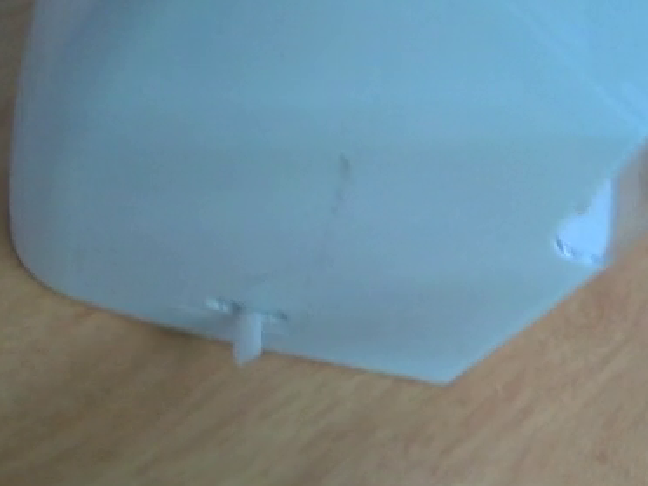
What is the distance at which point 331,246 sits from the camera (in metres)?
0.11

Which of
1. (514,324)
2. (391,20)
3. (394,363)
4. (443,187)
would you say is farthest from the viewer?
(394,363)

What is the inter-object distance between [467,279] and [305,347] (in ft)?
0.15

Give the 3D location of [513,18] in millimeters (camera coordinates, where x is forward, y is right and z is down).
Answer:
(73, 20, -24)

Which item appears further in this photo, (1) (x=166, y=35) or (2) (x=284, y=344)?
(2) (x=284, y=344)

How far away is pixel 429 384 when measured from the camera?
166 millimetres

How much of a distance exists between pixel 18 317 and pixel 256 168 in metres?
0.07

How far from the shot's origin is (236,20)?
0.08 meters

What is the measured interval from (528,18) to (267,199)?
4.7 centimetres

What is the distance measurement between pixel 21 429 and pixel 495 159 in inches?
3.97

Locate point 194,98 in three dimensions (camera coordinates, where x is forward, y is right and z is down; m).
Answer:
(0.089, -0.016, -0.018)

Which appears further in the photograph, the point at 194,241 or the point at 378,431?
the point at 378,431

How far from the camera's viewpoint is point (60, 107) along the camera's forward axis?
0.319ft

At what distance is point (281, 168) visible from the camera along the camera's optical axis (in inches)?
3.83

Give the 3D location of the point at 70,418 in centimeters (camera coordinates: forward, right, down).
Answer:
(13.5, -4.9, 3.5)

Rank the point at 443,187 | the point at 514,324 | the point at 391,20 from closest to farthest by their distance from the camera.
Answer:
the point at 391,20 < the point at 443,187 < the point at 514,324

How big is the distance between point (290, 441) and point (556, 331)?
3.35 inches

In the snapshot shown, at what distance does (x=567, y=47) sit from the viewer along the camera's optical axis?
76 mm

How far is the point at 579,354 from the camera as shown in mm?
187

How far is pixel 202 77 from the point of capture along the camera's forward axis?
0.281ft

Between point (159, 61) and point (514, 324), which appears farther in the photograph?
point (514, 324)

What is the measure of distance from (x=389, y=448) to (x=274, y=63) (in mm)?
103

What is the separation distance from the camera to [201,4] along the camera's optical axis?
78 millimetres
